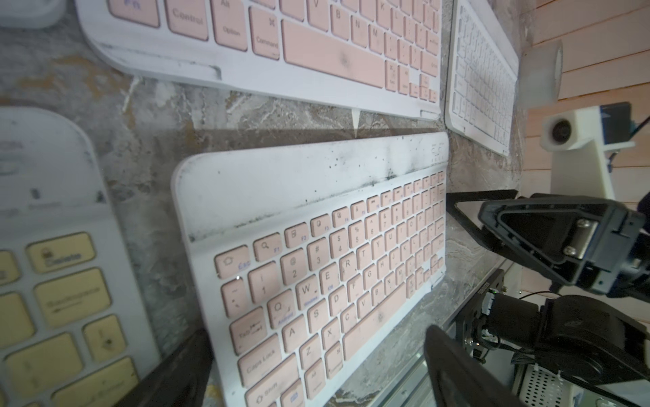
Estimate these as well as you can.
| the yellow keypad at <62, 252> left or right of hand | Left. |
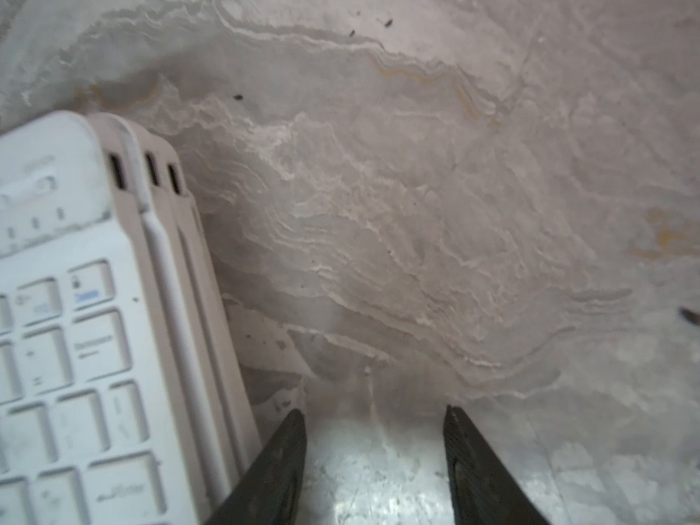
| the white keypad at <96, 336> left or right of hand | Left. |
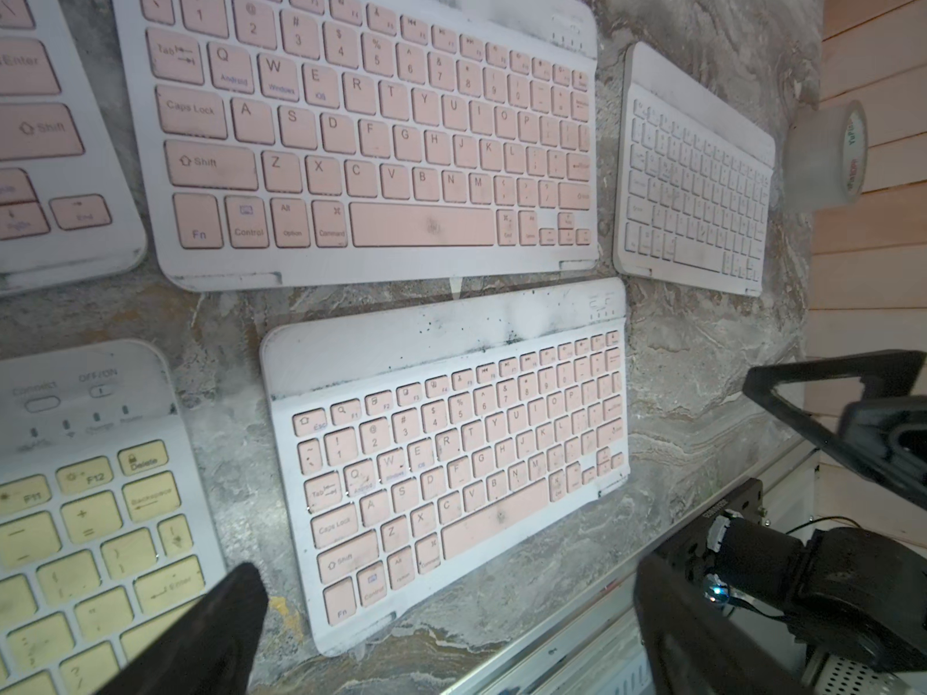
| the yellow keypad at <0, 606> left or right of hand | Left. |
